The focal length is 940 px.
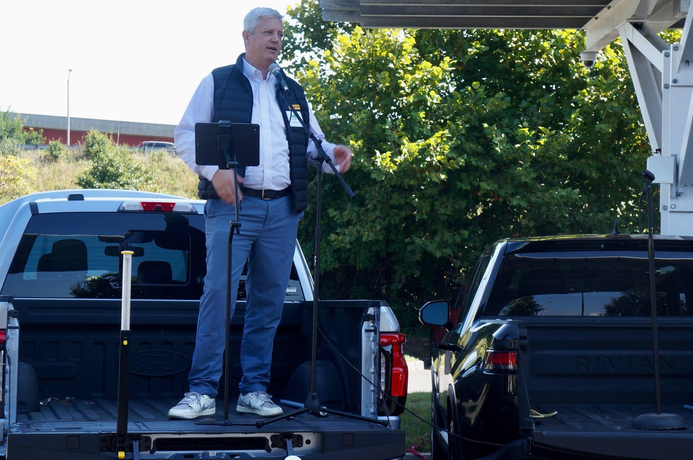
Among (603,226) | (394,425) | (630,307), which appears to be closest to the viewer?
(394,425)

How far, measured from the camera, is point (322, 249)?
17.6m

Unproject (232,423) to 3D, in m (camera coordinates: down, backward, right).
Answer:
(0.84, -4.09, -0.50)

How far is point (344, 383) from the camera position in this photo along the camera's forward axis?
474cm

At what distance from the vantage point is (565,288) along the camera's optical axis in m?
5.26

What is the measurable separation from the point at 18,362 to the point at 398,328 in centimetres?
174

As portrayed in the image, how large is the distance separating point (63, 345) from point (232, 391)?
93 centimetres

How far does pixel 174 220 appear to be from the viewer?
227 inches

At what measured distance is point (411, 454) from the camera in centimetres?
797

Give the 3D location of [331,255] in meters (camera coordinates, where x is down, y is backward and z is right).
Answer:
(0.48, -17.66, -0.29)

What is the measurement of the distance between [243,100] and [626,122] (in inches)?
507

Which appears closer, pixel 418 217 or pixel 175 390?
pixel 175 390

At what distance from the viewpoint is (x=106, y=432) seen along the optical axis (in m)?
3.72

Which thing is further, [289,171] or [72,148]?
[72,148]

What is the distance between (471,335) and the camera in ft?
16.2

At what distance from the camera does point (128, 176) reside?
37.9 metres

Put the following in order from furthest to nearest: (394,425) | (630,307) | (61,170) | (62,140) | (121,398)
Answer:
1. (62,140)
2. (61,170)
3. (630,307)
4. (394,425)
5. (121,398)

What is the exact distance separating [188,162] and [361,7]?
6.34 metres

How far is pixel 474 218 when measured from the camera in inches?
672

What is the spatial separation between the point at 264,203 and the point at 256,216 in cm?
9

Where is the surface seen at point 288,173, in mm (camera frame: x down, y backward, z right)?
(-296, -4911, -300)

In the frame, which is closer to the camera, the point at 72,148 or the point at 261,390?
the point at 261,390

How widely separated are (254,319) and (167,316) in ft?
1.47
